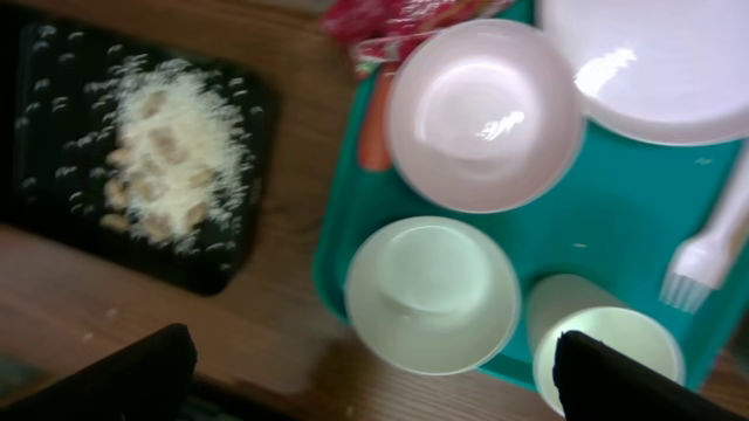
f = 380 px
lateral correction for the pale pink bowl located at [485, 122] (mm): 80 to the right
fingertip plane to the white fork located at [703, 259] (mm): 153
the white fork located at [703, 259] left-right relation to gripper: right
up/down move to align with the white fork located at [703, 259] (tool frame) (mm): 74 down
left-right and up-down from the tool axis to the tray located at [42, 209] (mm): 324 to the left; 88 down
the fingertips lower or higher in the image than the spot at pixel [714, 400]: higher
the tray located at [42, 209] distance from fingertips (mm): 423
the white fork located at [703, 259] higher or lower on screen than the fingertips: higher
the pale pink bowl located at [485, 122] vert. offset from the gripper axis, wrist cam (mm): 8 up
